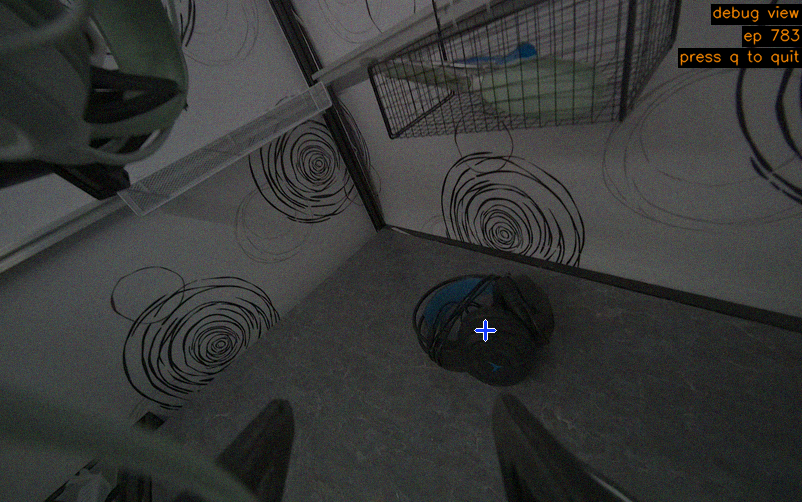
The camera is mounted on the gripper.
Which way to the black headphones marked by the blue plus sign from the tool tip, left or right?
right
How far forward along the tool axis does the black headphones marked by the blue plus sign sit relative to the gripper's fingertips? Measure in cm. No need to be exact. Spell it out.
twenty-one centimetres
